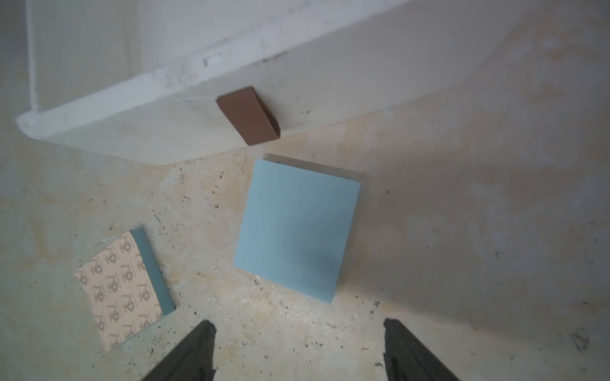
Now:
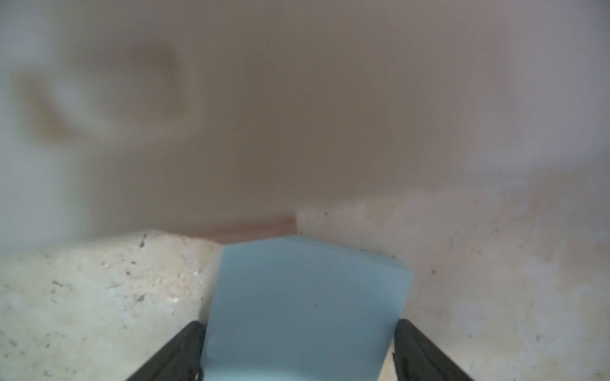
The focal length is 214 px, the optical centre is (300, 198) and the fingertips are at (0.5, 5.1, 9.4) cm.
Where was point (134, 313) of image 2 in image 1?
[213, 214]
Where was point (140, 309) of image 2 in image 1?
[216, 212]
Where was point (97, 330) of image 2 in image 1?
[197, 223]
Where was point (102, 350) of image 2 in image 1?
[197, 235]
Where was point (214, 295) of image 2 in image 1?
[248, 198]
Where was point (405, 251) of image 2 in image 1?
[364, 177]
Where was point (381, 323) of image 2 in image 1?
[342, 216]
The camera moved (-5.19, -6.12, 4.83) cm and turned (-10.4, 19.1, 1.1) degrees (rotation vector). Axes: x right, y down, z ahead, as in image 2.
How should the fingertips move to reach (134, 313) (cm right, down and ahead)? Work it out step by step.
Match in image 1: (213, 214)
Lens distortion: small
Without the rotation = (213, 214) rotated by (10.4, -19.1, -1.1) degrees = (112, 177)
Parallax in y = 177 - 313 = -136 px
Pixels from centre = 177 - 198 = -21 px
Depth = (focal length · move down - pixels from centre · move ahead) / parallax = (214 · (-6.12) - (-21) · 4.83) / (-136) = (-1309.68 - (-101.43)) / (-136) = -1208.25 / (-136) = 8.9 cm
Right of the camera ≈ -6.9 cm
Down from the camera ≈ 4.5 cm
From the fingertips = (right, down, depth) - fingertips = (-6.9, 4.5, 8.9) - (0.5, 5.1, 9.4) = (-7.4, -0.6, -0.5) cm
Would closing now pinch that exact spot? no
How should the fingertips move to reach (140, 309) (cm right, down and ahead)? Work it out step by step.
Match in image 1: (216, 212)
Lens distortion: small
Without the rotation = (216, 212) rotated by (10.4, -19.1, -1.1) degrees = (116, 174)
Parallax in y = 174 - 309 = -135 px
Pixels from centre = 174 - 198 = -24 px
Depth = (focal length · move down - pixels from centre · move ahead) / parallax = (214 · (-6.12) - (-24) · 4.83) / (-135) = (-1309.68 - (-115.92)) / (-135) = -1193.76 / (-135) = 8.8 cm
Right of the camera ≈ -6.6 cm
Down from the camera ≈ 4.3 cm
From the fingertips = (right, down, depth) - fingertips = (-6.6, 4.3, 8.8) - (0.5, 5.1, 9.4) = (-7.1, -0.8, -0.6) cm
Would closing now pinch that exact spot? no
